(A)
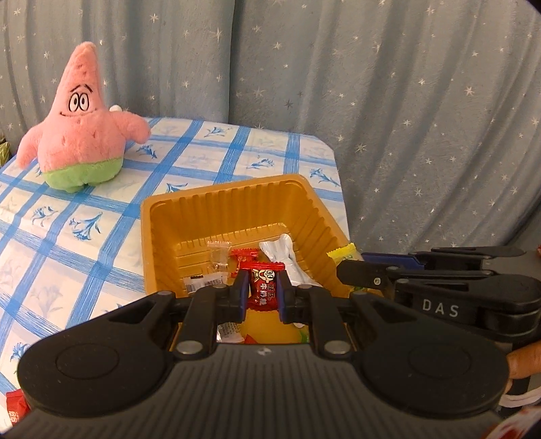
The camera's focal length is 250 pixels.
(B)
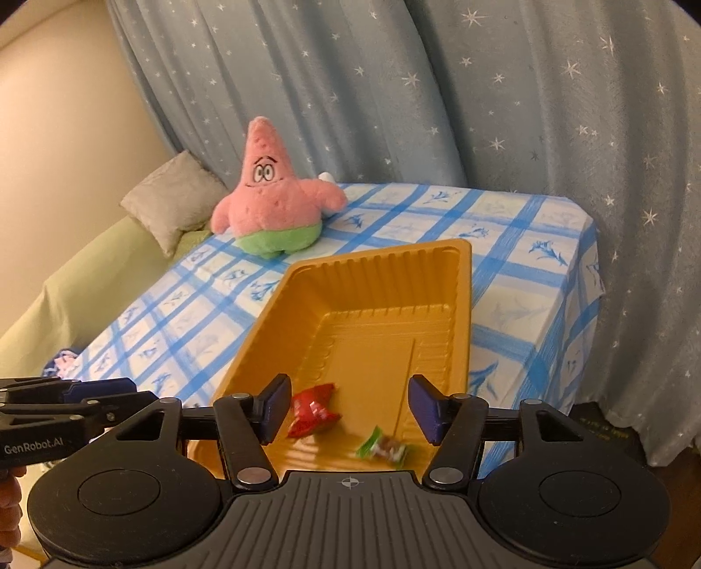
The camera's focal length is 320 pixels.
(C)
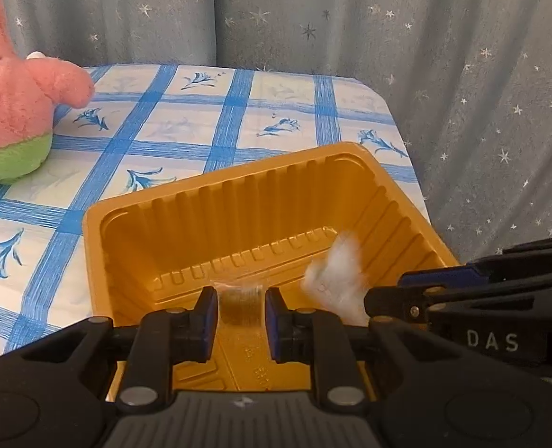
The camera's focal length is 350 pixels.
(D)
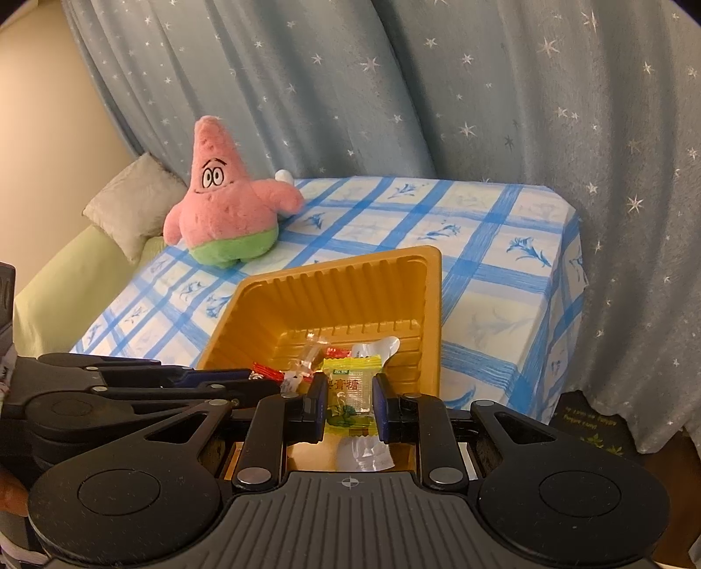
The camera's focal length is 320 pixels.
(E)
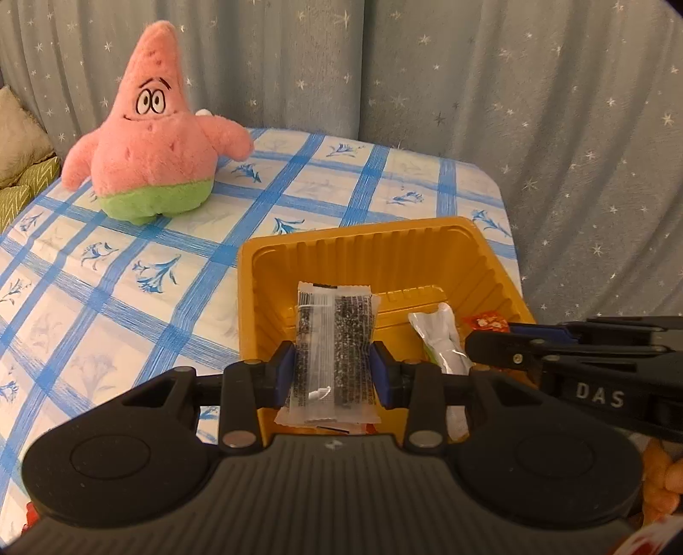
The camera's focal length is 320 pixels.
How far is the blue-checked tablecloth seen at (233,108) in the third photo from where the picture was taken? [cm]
42.4 centimetres.
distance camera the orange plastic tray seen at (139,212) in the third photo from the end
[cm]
21.9 centimetres or so.
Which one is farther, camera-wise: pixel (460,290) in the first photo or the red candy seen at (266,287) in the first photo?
The red candy seen at (266,287) in the first photo is the more distant one.
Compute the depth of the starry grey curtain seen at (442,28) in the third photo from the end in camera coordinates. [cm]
Its depth is about 49.2 centimetres.
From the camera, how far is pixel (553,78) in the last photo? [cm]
Roughly 36.4 centimetres.
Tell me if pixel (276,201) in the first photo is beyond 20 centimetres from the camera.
yes
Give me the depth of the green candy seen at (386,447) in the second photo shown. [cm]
23.7 centimetres from the camera.
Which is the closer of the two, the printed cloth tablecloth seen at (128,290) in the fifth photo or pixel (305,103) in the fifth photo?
It's the printed cloth tablecloth seen at (128,290) in the fifth photo.
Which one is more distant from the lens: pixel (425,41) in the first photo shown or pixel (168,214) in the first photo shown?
Pixel (425,41) in the first photo shown is the more distant one.
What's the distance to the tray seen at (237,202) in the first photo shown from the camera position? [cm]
Its depth is about 32.2 centimetres.
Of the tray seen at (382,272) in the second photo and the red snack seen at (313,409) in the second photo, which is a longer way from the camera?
The tray, it's more distant.
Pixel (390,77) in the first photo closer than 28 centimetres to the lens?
no
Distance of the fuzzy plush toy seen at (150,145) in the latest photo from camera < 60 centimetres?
yes
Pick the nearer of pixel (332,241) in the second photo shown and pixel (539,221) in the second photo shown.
Closer: pixel (539,221) in the second photo shown
